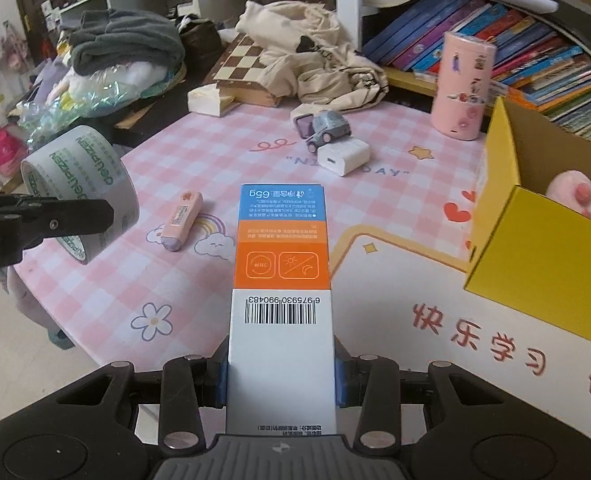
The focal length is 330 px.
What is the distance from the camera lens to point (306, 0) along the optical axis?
0.672 m

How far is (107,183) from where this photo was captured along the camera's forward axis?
16.6 cm

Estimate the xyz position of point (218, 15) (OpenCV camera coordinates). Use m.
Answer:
(-0.197, -0.609, 0.738)

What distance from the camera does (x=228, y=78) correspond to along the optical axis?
21.30 inches

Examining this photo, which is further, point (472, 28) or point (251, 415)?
point (472, 28)

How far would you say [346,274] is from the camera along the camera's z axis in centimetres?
29.4

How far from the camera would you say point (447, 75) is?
42.6 cm

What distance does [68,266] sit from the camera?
0.309 m

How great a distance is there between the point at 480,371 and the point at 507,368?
0.093 ft

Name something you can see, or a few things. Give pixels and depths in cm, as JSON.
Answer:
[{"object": "blue-orange-white carton", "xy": [281, 288], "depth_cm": 12.1}]

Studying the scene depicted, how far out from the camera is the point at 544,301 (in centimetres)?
23.5

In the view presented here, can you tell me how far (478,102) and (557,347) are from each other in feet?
1.201

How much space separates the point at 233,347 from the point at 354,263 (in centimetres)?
21.0

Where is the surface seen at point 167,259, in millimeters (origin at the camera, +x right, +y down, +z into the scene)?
(-125, 18, 312)

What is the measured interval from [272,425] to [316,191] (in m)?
0.097

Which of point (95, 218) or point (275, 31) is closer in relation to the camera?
point (95, 218)

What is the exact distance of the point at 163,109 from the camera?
54.1 cm

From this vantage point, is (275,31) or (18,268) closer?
(18,268)
